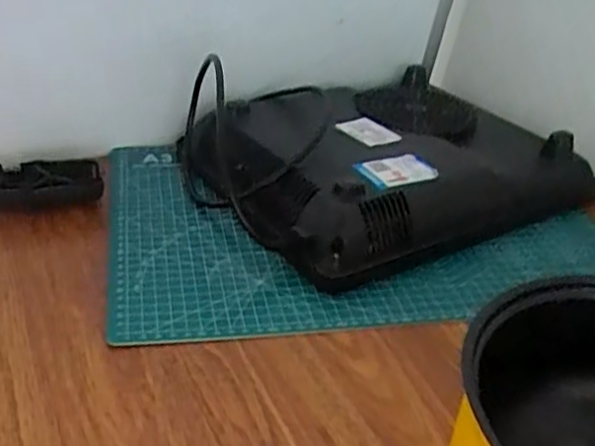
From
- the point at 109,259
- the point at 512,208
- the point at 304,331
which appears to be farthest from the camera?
the point at 512,208

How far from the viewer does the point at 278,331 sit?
0.473 m

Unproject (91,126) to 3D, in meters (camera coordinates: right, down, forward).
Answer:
(-0.185, -0.086, 0.597)

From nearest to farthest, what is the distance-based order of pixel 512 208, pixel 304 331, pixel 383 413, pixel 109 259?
pixel 383 413, pixel 304 331, pixel 109 259, pixel 512 208

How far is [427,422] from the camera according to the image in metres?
0.412

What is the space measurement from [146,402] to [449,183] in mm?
309

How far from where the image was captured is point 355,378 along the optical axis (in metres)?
0.434

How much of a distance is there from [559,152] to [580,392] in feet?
1.201

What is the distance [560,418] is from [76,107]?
0.416 m

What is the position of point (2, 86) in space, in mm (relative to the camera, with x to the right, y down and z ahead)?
(-211, -98, 473)

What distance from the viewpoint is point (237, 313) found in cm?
48.0

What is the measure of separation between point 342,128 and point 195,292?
9.17 inches

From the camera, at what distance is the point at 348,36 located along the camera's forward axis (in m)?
0.817

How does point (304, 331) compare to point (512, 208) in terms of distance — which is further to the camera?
point (512, 208)

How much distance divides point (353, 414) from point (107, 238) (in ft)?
0.867

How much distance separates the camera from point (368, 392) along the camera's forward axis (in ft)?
1.384

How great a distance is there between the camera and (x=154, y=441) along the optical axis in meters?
0.382

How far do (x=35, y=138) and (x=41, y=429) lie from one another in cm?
30.6

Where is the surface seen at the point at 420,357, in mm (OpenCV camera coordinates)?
(84, 91, 457)

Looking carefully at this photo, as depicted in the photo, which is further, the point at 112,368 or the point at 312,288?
the point at 312,288

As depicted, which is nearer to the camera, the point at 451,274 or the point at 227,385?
the point at 227,385

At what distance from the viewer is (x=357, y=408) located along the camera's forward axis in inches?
16.22

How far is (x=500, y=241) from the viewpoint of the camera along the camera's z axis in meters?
0.591
